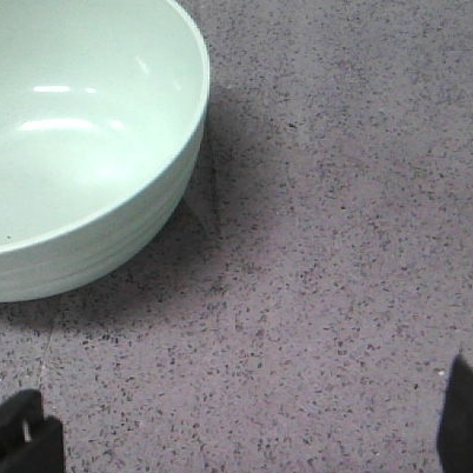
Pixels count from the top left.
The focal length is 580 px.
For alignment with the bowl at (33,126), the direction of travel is left.
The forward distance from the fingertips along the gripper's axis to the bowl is 0.26 meters.
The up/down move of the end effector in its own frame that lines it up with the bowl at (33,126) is 0.03 meters up.
